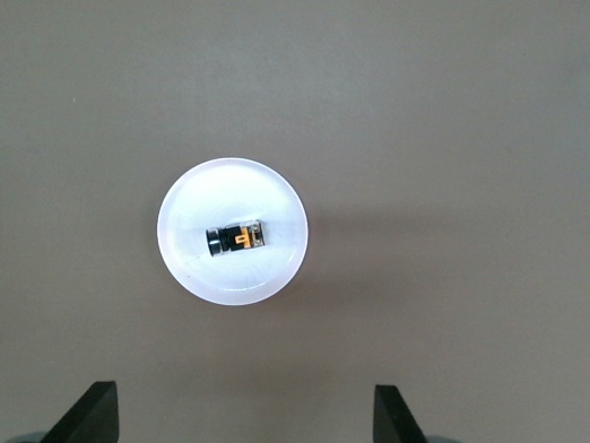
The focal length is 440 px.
| real distance the spot at <374, 316> to the plate @ <276, 269> (m) | 0.15 |
| lens-to-plate @ <276, 269> distance (m) | 0.56 |
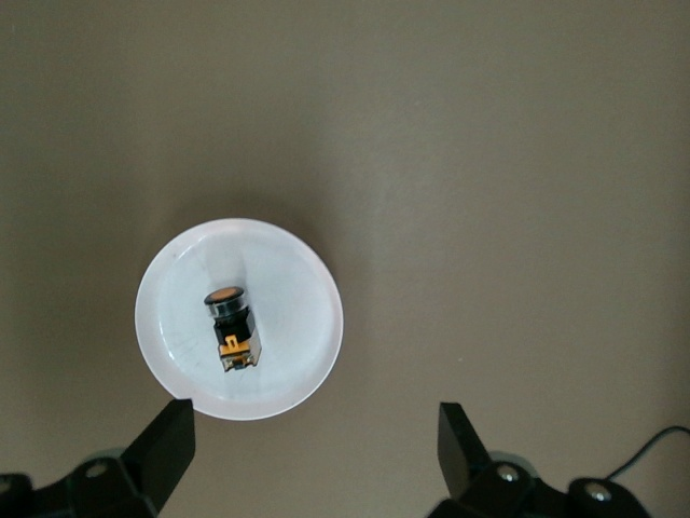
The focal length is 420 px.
| real distance the plate @ <278, 378> to the spot at <125, 133> (m) | 0.26 |
| lens-to-spot at <125, 133> distance (m) | 0.36 |
